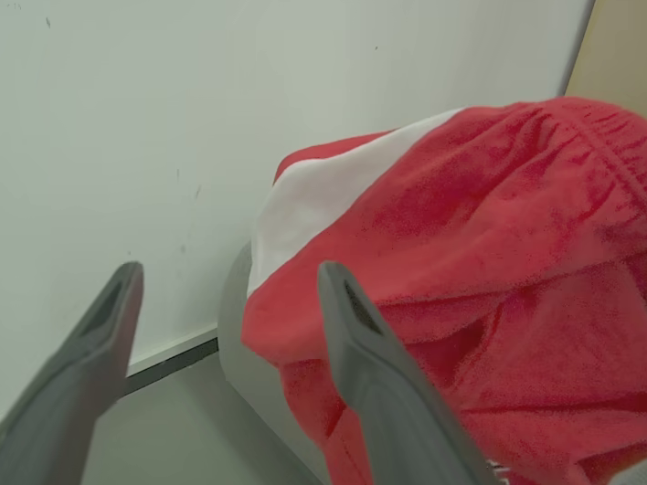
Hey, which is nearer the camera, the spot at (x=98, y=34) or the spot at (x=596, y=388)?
spot at (x=596, y=388)
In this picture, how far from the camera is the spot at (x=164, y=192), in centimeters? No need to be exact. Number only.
63
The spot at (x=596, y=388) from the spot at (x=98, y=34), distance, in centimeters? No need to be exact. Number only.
57
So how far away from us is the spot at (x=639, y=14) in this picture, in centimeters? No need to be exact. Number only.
108
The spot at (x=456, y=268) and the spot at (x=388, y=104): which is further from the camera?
spot at (x=388, y=104)
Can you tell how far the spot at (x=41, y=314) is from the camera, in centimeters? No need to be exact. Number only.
55
